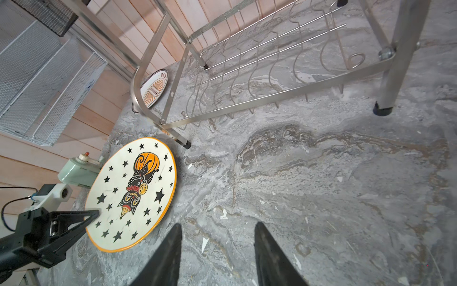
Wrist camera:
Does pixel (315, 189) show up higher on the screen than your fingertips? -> Yes.
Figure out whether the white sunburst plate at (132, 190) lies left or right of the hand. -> Looks like left.
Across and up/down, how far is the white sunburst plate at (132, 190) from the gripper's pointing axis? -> Shift 7.2 inches left and 6.4 inches down.
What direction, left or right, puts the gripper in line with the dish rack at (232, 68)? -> Hmm, right.
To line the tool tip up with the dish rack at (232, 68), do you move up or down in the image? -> The gripper should go up.
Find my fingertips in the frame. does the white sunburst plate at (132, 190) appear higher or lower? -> In the frame, the white sunburst plate at (132, 190) appears higher than the fingertips.
